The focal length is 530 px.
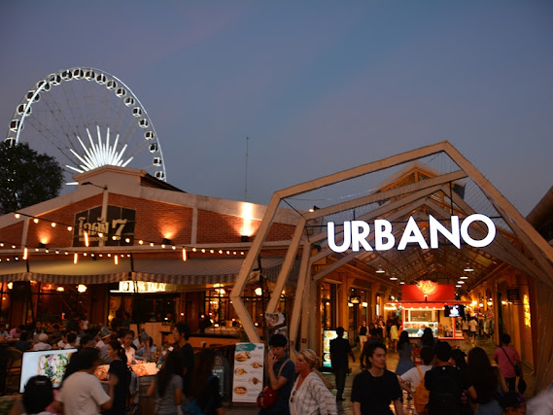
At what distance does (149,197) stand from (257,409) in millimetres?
11225

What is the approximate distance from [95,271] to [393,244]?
11386 millimetres

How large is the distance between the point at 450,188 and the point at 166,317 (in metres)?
12.4

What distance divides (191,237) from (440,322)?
1341 centimetres

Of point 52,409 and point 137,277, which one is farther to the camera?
point 137,277

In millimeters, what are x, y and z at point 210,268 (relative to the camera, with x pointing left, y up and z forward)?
(2127, -1973, 17167)

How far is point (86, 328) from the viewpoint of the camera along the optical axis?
17.1 metres

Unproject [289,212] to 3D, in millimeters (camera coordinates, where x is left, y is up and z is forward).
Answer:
(-428, -166, 18012)

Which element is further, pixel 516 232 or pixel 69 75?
pixel 69 75

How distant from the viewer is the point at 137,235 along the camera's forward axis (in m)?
19.7

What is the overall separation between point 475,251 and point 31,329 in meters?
15.8

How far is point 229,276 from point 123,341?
21.1 feet

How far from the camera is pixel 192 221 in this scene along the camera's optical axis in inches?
748

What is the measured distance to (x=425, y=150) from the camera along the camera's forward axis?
35.0 ft

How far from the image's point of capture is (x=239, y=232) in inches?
725

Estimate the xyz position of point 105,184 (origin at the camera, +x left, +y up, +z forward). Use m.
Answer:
(6.50, 0.89, 20.31)

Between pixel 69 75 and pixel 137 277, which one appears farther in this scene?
pixel 69 75

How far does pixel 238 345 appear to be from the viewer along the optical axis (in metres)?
10.5

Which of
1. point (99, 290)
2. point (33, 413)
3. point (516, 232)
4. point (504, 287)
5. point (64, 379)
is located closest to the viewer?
point (33, 413)

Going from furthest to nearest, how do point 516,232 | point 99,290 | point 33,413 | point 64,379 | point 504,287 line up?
point 504,287 → point 99,290 → point 516,232 → point 64,379 → point 33,413

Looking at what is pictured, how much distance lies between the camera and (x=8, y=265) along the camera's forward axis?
20876 millimetres

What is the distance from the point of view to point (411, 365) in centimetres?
902

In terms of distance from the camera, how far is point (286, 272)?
465 inches
